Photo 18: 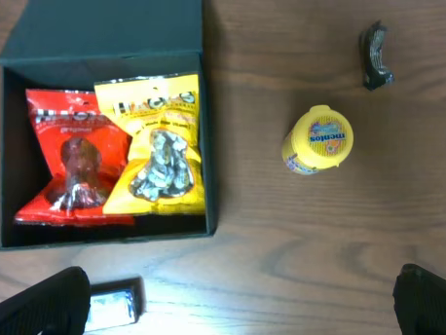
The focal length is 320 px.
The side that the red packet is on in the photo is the left.
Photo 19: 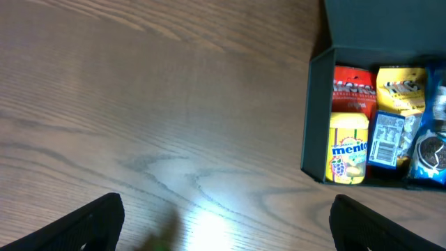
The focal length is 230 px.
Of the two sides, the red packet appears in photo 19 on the right.
